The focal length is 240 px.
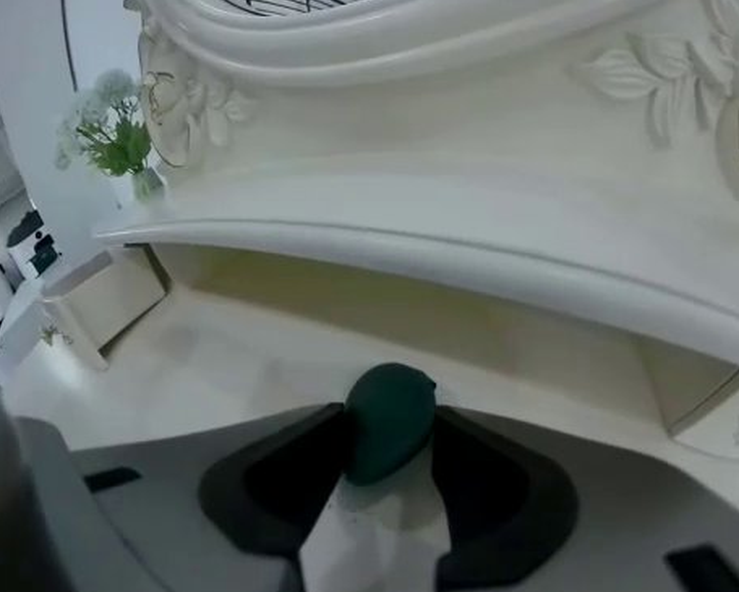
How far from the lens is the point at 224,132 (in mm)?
194

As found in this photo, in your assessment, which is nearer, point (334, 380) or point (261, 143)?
point (334, 380)

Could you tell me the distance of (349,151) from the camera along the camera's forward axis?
16.3 cm

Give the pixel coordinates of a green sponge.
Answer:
(392, 424)

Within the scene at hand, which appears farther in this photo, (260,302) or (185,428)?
(260,302)

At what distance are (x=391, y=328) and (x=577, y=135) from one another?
16.1cm

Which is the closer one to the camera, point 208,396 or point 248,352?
point 208,396

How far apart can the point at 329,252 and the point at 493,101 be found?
127mm

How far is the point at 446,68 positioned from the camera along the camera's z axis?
0.098 metres

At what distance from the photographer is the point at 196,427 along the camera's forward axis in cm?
12.1

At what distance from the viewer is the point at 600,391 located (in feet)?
0.320

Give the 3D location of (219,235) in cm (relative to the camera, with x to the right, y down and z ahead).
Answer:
(-6.5, -2.5, 9.6)

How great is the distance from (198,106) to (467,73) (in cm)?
25.5

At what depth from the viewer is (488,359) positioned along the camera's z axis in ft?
0.421

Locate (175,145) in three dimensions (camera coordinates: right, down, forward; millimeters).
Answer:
(-242, -181, 229)

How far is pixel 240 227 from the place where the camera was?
0.090 metres

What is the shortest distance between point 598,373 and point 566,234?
0.108m

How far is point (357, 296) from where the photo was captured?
185 millimetres
